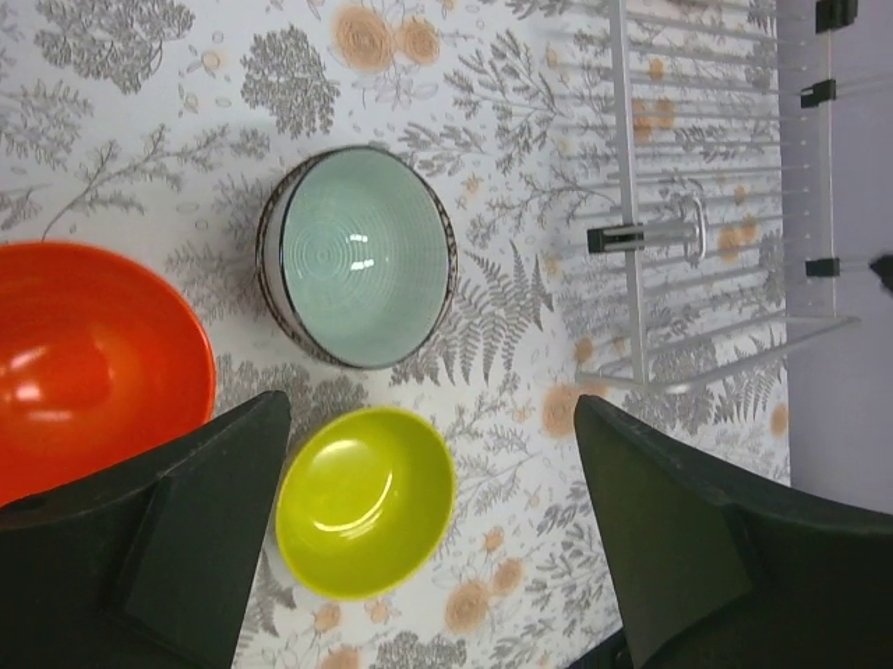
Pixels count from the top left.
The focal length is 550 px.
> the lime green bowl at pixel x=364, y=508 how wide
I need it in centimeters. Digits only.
11.2
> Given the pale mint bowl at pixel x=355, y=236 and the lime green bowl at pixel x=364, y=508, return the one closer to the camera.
pale mint bowl
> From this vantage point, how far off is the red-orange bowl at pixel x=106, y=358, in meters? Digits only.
0.239
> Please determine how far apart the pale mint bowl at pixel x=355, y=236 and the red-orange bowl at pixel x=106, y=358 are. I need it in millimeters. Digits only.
136
